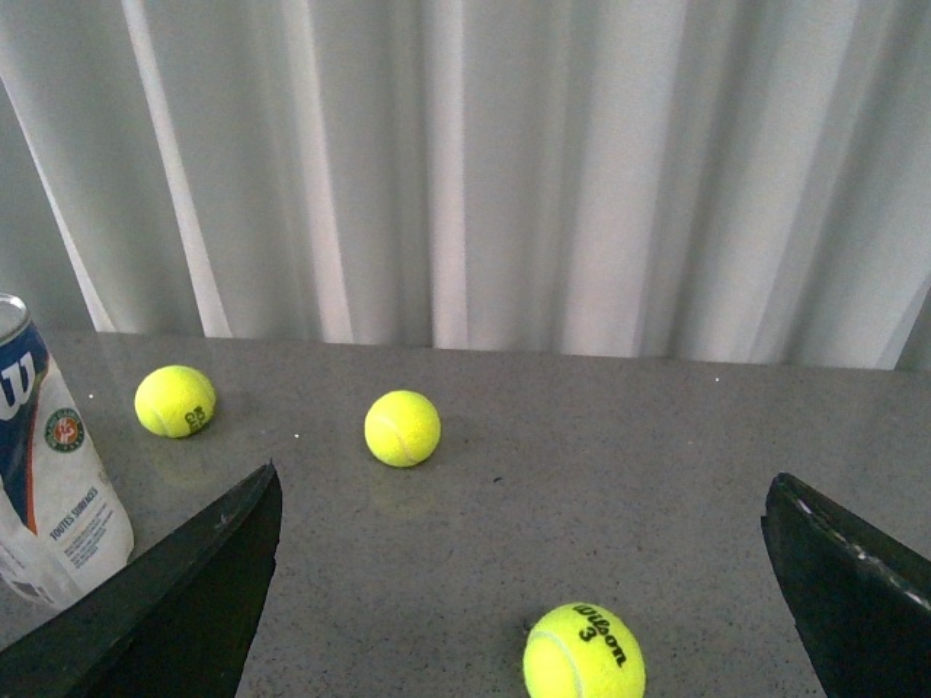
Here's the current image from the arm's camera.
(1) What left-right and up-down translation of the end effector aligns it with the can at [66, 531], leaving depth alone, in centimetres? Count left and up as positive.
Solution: 26.3, -20.9
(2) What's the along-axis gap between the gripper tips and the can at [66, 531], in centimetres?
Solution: 18.3
